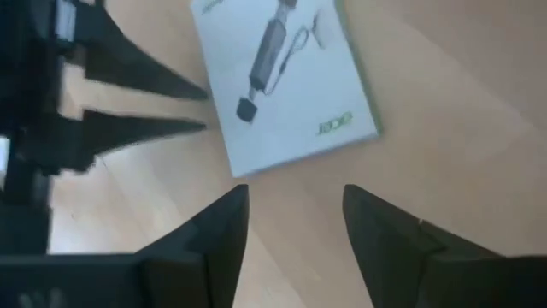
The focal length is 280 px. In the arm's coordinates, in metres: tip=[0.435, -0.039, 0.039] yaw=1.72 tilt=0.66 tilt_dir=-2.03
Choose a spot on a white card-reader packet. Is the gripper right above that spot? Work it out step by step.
White card-reader packet: pixel (278, 81)
Spot straight below the gripper: (340, 188)
Offset right in the image: about -0.029 m
Offset up in the image: about 0.057 m
Image right, in the arm's axes = (cos(yaw), sin(yaw)) = (cos(1.72), sin(1.72)) = (-0.149, 0.989)
Image up, in the arm's axes = (-sin(yaw), cos(yaw)) = (-0.989, -0.149)
Move = offset right * image right + offset up * image up = -0.029 * (-0.149, 0.989) + 0.057 * (-0.989, -0.149) = (-0.052, -0.037) m
Target = tip + move = (0.435, -0.039) + (-0.052, -0.037) = (0.383, -0.076) m
Length of the move = sqrt((-0.052)^2 + (-0.037)^2) = 0.064 m
Lined up (within 0.02 m)? 0.064 >= 0.02, so no
